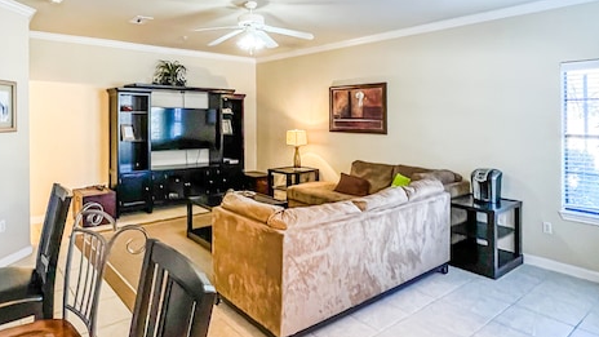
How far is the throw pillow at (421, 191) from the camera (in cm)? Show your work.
Edge pixels: (406, 193), (442, 183)
Physical span: about 33.5 cm
Span in pixels = sqrt((442 - 406)^2 + (193 - 183)^2) = 37 px
Focal length: about 420 px
Distance from the camera = focal length * physical span / span in pixels = 420 * 33.5 / 37 = 380.3 cm
